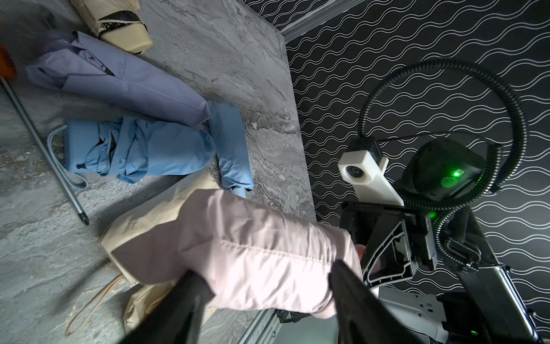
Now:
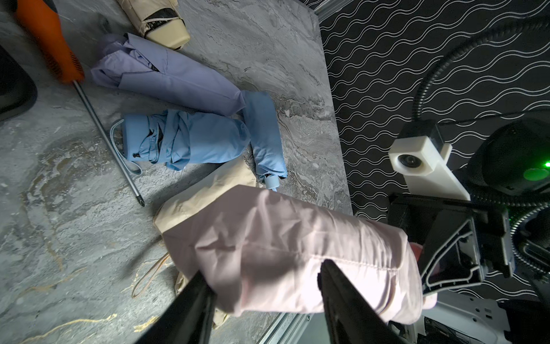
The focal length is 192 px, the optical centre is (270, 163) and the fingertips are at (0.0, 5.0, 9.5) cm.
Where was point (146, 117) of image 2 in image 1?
[96, 124]
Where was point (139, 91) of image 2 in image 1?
[88, 95]
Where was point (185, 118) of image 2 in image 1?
[143, 126]
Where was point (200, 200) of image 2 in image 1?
[158, 215]
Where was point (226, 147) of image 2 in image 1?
[190, 159]
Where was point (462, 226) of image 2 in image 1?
[395, 227]
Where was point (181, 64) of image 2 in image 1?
[141, 70]
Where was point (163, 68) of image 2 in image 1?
[120, 73]
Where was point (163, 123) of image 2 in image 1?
[117, 132]
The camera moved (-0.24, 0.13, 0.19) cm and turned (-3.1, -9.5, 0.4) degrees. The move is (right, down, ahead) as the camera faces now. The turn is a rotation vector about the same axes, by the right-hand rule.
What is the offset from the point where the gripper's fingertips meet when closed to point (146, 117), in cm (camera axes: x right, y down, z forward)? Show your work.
Match in image 1: (96, 124)
Lens distortion: small
With the camera's turn undone = (96, 124) rotated by (3.1, 9.5, -0.4) degrees = (145, 119)
Shift in y = 119 − 117 = 2 px, too small to triangulate
Depth by eye ≈ 23.3 cm
Right of the camera ≈ -15.0 cm
Down from the camera ≈ -5.1 cm
Offset = (right, down, depth) − fingertips = (-15.0, -5.1, 23.3) − (0.0, 5.0, 9.5) = (-15.0, -10.1, 13.8) cm
Between the fingers? no
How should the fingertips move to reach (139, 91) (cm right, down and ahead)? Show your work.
Match in image 1: (88, 95)
Lens distortion: small
With the camera's turn undone = (88, 95) rotated by (3.1, 9.5, -0.4) degrees = (138, 94)
Shift in y = 94 − 91 = 3 px, too small to triangulate
Depth by eye ≈ 23.9 cm
Right of the camera ≈ -16.3 cm
Down from the camera ≈ -8.3 cm
Offset = (right, down, depth) − fingertips = (-16.3, -8.3, 23.9) − (0.0, 5.0, 9.5) = (-16.3, -13.3, 14.4) cm
Between the fingers? no
